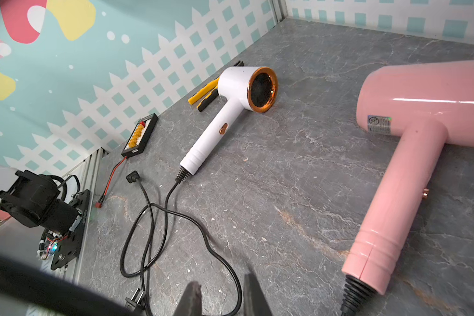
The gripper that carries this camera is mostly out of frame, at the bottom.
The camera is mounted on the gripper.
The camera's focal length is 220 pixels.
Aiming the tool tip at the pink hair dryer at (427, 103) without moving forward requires 8.0 inches to the right and 2.0 inches up.
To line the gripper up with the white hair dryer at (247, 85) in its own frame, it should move 1.9 inches to the right and 1.9 inches up.
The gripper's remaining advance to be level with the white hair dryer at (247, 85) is 13.7 inches.
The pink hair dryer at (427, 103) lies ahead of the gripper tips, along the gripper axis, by 6.3 inches.
